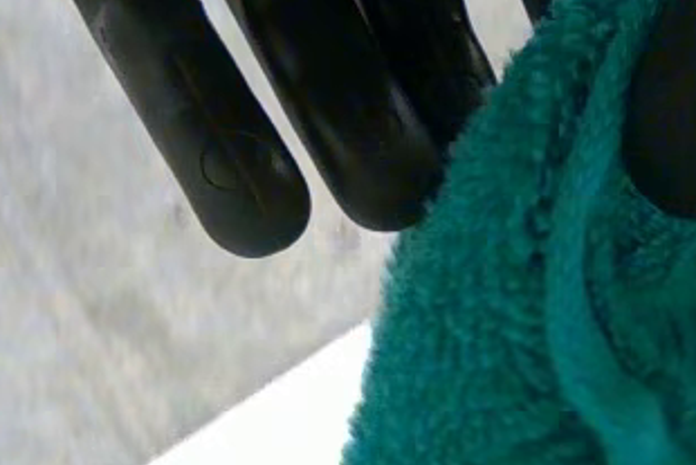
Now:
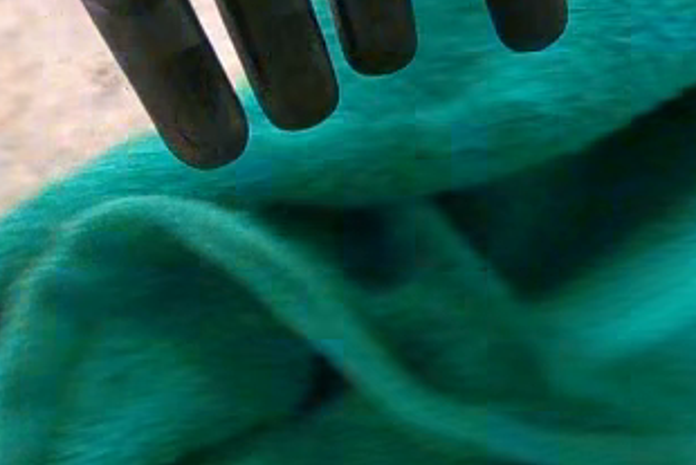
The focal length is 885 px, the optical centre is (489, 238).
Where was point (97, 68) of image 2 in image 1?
[338, 227]
